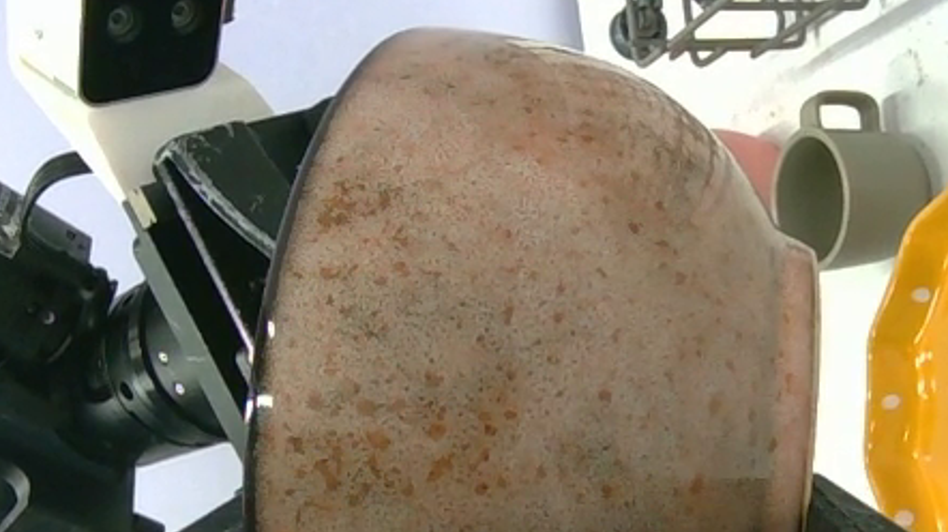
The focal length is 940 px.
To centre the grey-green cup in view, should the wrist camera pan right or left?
right
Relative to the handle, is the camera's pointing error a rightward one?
no
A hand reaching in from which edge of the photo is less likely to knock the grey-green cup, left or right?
left
